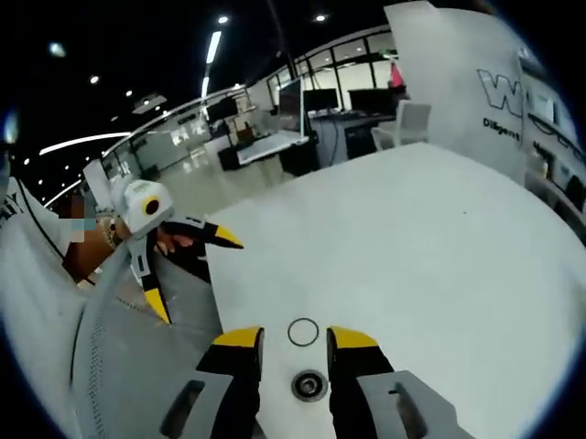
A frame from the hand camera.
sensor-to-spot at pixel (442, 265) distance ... 27 centimetres
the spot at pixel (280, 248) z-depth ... 39 centimetres
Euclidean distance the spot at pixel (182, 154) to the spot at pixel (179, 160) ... 19 centimetres
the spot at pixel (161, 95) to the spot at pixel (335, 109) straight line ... 398 centimetres
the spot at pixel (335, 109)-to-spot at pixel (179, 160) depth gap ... 190 centimetres
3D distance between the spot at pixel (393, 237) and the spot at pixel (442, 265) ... 12 centimetres
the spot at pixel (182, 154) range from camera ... 426 centimetres
